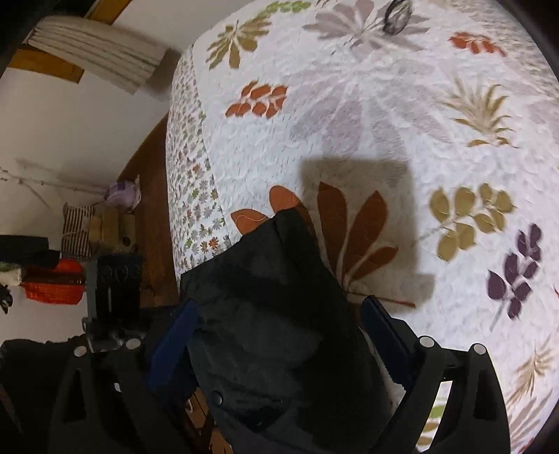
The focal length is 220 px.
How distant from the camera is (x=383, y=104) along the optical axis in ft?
0.501

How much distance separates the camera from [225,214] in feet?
0.731

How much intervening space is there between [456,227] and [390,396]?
0.519 feet

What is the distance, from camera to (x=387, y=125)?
0.152m

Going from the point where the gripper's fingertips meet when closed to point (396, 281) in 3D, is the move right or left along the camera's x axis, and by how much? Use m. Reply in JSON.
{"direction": "right", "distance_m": 0.089}

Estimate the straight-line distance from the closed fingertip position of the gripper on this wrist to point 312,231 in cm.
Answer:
7.2

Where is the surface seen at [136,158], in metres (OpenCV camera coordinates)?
(-1.059, -0.588, 1.257)

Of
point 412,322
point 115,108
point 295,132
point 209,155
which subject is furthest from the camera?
point 115,108

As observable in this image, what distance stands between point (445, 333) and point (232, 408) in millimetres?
218

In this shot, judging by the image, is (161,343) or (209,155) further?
(209,155)

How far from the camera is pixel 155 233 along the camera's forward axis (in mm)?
1191

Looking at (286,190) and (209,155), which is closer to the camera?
(286,190)

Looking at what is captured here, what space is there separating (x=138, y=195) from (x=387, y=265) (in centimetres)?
173.7

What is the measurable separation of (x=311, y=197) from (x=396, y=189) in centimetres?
7.3

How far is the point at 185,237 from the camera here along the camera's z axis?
263 mm

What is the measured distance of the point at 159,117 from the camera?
1034mm

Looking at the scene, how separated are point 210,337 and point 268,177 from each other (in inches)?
6.65

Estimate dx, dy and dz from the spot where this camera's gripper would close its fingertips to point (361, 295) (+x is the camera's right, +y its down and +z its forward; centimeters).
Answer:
(6.4, 0.9, 2.8)

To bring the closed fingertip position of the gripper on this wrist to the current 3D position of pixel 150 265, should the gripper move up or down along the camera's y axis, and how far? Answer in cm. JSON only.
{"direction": "down", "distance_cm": 14.7}

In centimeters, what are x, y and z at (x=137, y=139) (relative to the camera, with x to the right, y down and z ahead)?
(-95.4, -66.5, 110.7)

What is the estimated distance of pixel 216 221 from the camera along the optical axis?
0.229 m

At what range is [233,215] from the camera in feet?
0.714

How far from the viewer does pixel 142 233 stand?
4.251ft

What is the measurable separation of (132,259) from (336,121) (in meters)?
0.289

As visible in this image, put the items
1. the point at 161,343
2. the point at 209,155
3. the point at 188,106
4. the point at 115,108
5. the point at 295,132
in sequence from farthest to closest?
1. the point at 115,108
2. the point at 188,106
3. the point at 209,155
4. the point at 295,132
5. the point at 161,343

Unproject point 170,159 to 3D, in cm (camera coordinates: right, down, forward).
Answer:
(-19.3, -13.9, 33.0)

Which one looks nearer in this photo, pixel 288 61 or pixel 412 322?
pixel 412 322
